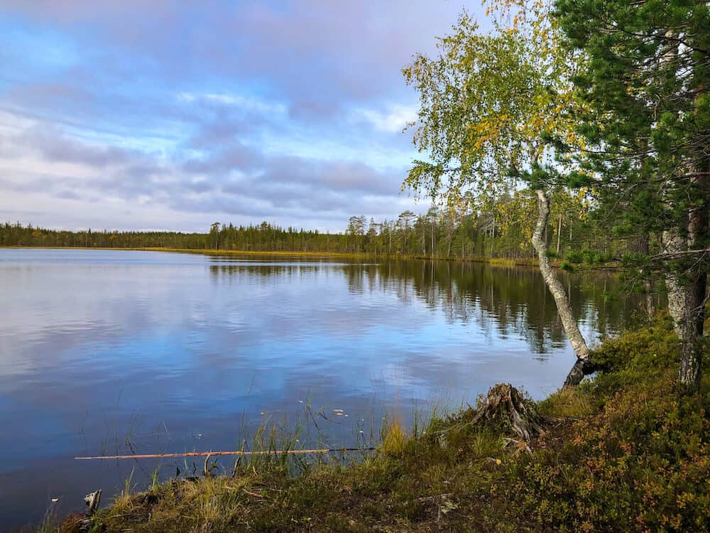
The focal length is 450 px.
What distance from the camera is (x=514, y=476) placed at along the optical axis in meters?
7.05

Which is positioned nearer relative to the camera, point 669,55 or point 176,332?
point 669,55

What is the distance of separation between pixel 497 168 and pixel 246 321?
682 inches

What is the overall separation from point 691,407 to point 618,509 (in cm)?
320

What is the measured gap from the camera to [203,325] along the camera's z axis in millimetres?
25750

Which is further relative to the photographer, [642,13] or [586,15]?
[586,15]

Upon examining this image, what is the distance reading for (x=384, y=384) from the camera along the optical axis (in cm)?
1536

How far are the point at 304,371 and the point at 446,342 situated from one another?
8.70 m

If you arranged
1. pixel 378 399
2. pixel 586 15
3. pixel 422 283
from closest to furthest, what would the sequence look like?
pixel 586 15 < pixel 378 399 < pixel 422 283

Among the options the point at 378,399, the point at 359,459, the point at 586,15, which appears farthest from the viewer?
the point at 378,399

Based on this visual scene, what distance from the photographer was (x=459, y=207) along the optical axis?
17094 millimetres

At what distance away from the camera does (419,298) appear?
40875 millimetres

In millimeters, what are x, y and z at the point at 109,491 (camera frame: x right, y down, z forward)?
(-4499, 4121, 8344)

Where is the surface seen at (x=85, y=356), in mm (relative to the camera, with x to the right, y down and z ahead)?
(-10883, 3628, 18375)

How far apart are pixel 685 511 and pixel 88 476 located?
9915 millimetres

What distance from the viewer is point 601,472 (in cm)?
660

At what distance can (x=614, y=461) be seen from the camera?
679cm

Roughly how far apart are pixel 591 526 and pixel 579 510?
0.37 meters

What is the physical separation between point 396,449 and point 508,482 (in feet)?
8.20

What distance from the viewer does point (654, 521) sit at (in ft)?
18.2

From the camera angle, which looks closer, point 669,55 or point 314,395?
point 669,55

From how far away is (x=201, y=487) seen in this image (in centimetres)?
713

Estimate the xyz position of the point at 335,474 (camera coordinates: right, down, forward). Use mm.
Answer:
(-335, 3561, 7801)
